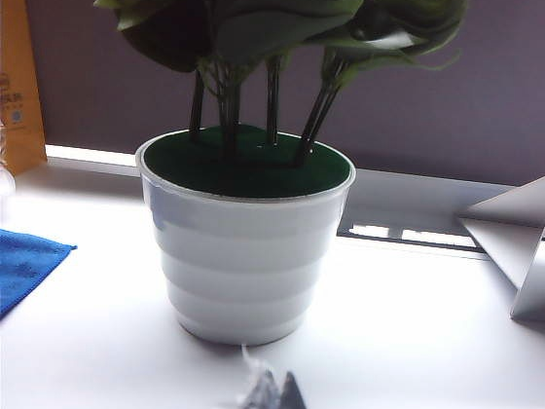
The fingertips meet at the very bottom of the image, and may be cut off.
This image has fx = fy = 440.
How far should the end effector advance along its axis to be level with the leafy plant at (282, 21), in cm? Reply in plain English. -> Counting only the direction the gripper points, the leafy plant at (282, 21) is ahead of the jaw tips by 16.5cm.
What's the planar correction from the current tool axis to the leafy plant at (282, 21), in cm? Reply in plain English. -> The sideways and vertical offset from the gripper's axis to the leafy plant at (282, 21) is 1.0cm to the left and 5.6cm up.
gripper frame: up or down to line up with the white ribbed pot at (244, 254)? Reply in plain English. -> For pointing at the white ribbed pot at (244, 254), the required vertical shift in the gripper's frame is down.
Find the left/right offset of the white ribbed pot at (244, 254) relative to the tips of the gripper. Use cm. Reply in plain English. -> The left/right gap between the gripper fingers and the white ribbed pot at (244, 254) measures 4.2cm to the left.
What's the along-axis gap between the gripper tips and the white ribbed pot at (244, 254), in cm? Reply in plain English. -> Along the gripper's pointing direction, the white ribbed pot at (244, 254) lies ahead of the fingertips by 17.5cm.
